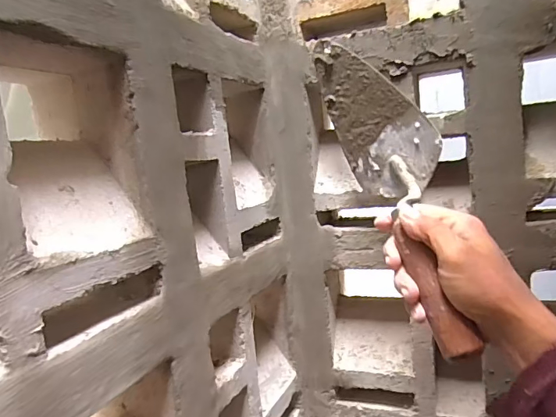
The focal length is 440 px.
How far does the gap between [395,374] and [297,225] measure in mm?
195

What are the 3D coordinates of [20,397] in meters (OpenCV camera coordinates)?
(-0.120, 0.088, 0.206)

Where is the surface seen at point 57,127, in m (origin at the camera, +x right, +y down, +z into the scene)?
(-0.161, -0.059, 0.322)

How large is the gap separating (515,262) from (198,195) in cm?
30.3

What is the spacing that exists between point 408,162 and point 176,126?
0.214 metres

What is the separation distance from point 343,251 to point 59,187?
0.301 metres

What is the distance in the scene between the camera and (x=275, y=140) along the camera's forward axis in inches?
19.27

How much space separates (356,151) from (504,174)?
0.138 metres

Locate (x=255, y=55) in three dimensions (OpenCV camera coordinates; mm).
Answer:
(-23, -155, 447)

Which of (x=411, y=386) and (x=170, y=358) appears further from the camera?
(x=411, y=386)

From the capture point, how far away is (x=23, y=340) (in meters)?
0.210

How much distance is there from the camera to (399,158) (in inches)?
16.14

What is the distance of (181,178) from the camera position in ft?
1.064

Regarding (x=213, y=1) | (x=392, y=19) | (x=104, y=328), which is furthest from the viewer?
(x=392, y=19)

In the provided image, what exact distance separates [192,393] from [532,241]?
0.329 meters

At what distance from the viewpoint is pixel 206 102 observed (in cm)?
37.0

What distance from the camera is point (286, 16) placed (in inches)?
18.30

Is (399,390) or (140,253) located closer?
(140,253)

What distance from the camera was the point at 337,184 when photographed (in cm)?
48.0

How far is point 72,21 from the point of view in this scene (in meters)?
0.246

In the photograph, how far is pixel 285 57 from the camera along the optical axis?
1.549 ft

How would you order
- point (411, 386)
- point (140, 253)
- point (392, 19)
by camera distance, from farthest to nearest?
1. point (411, 386)
2. point (392, 19)
3. point (140, 253)

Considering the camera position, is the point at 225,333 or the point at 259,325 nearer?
the point at 225,333
